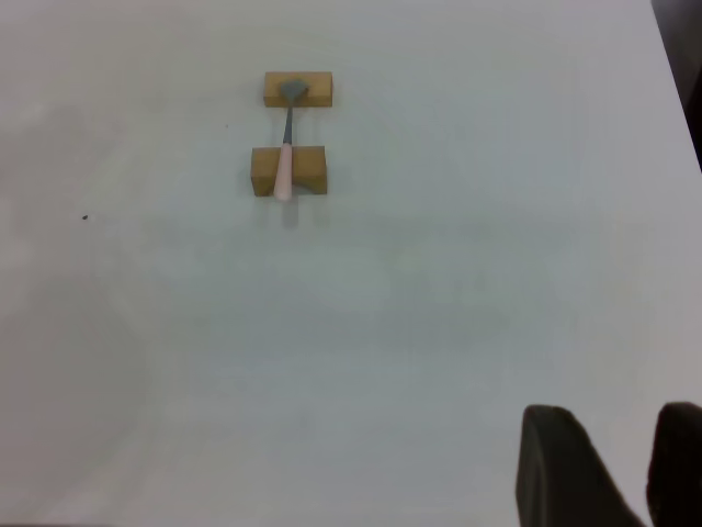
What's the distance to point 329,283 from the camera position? 52.9 centimetres.
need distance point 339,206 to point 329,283 7.4 centimetres.
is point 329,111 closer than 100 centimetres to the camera Yes.
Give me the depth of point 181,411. 47.9 centimetres.
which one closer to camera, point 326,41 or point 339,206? Point 339,206.
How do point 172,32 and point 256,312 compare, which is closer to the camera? Point 256,312.
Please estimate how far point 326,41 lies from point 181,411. 38.7 centimetres.
